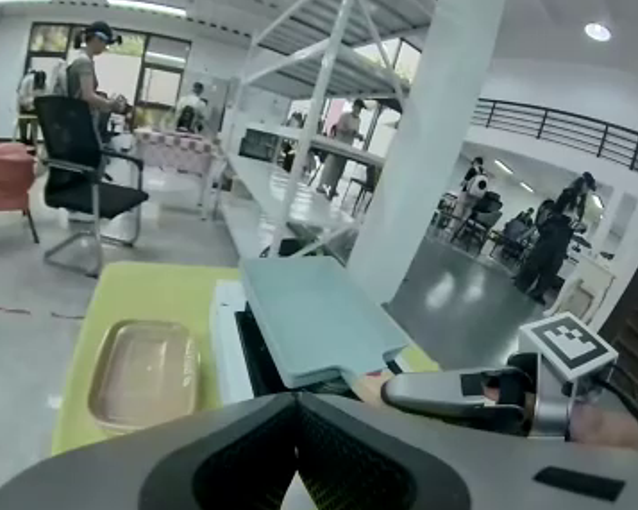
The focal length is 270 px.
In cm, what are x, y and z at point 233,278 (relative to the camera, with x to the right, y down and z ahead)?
(-18.8, 5.1, 57.0)

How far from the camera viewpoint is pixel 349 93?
1798mm

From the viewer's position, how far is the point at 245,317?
0.356 meters

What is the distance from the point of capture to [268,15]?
10.190 feet

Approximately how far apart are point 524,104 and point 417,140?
18.998 ft

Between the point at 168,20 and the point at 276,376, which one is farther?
the point at 168,20

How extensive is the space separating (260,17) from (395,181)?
3.994 metres

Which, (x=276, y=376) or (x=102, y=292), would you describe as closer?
(x=276, y=376)

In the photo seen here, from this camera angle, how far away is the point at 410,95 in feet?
3.836

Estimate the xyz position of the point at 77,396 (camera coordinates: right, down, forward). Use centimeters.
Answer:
(-28.7, 17.2, 22.8)

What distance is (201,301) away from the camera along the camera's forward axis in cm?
46.8

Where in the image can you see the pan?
[322,317]

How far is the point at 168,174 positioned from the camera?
360.3cm

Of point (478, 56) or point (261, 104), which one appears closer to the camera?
point (478, 56)

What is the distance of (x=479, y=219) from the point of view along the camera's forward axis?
156.64 inches

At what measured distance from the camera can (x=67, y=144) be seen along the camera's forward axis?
1.070 meters

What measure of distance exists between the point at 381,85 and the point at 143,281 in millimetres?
1547

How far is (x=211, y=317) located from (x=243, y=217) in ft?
6.953
